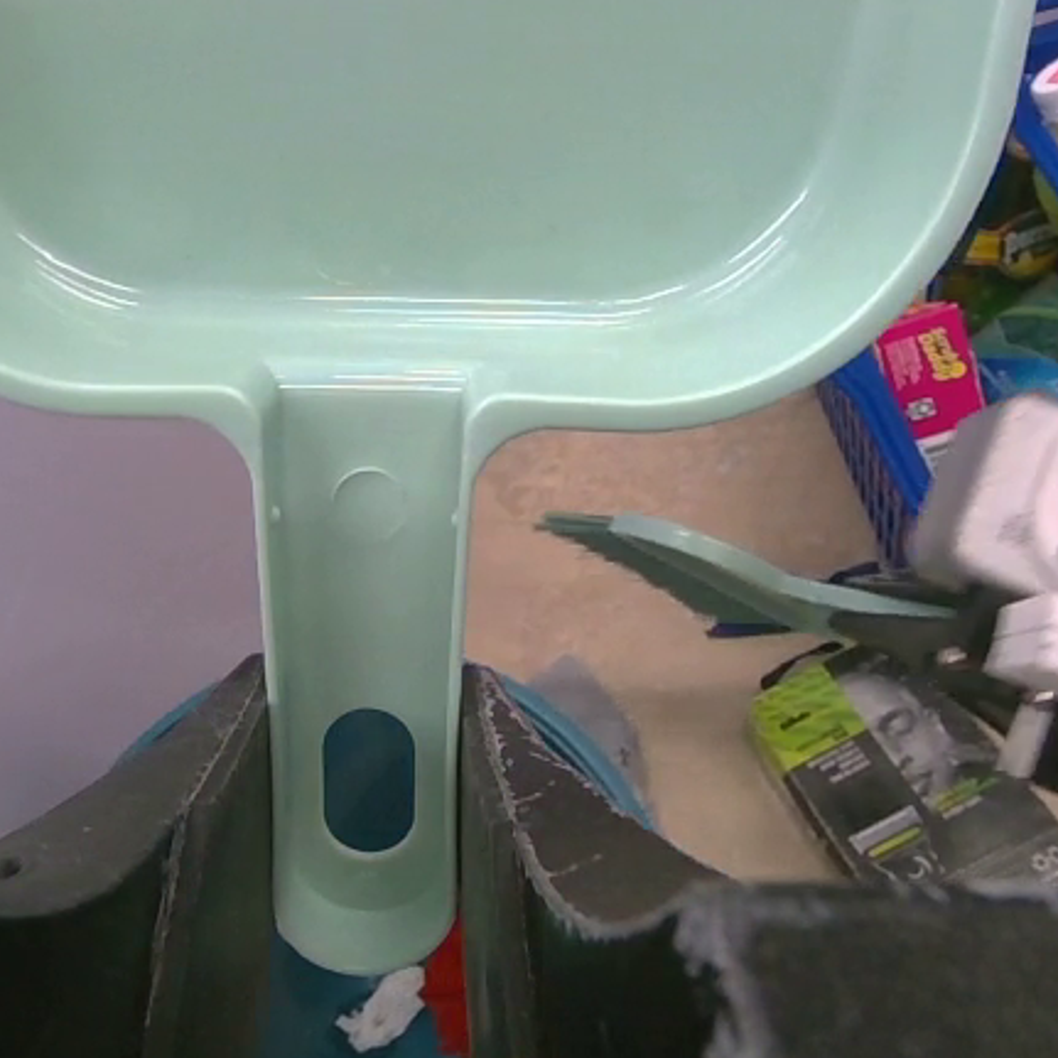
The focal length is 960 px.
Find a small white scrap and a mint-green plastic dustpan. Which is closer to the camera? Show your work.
Small white scrap: pixel (376, 1024), depth ~ 53.7 cm
Mint-green plastic dustpan: pixel (376, 202), depth ~ 13.1 cm
Depths: 13.1 < 53.7
Closer to the camera: mint-green plastic dustpan
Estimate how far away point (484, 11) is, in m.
0.119
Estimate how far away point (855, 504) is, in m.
0.626
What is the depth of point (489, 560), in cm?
69.1
